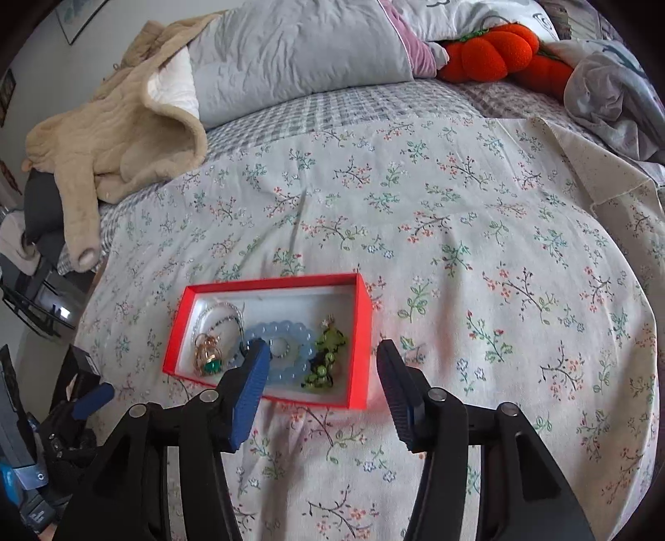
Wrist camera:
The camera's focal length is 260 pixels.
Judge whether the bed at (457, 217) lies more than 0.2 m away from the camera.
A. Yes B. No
A. Yes
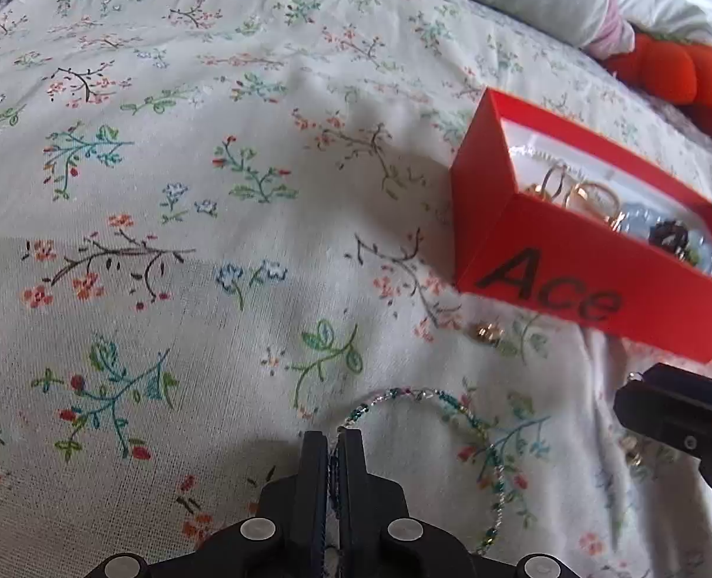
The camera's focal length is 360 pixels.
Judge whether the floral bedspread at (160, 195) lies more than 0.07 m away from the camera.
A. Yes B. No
A. Yes
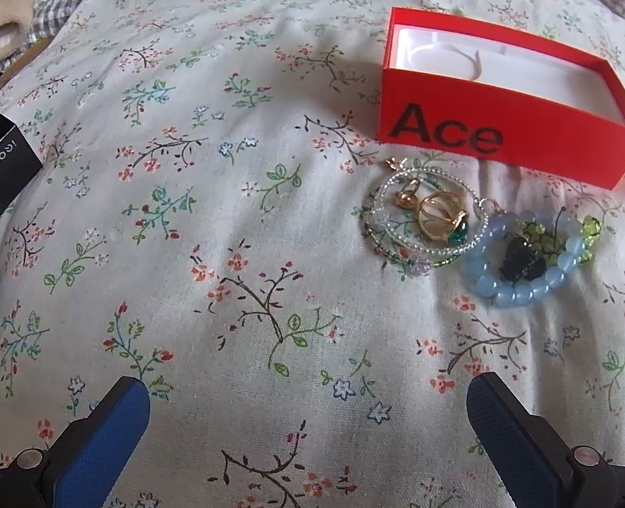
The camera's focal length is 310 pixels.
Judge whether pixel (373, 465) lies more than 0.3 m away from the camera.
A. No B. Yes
A. No
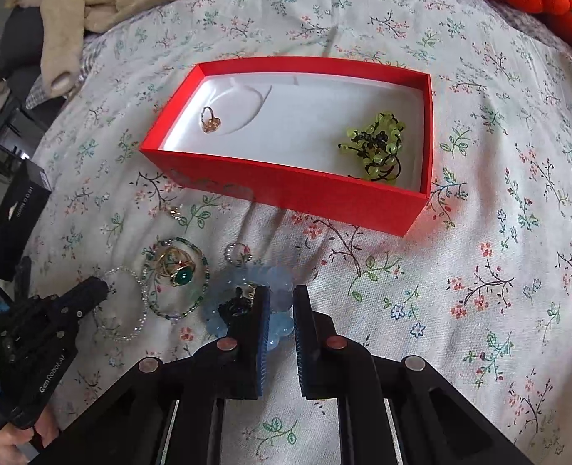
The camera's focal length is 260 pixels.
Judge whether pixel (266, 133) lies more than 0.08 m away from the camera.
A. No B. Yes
B. Yes
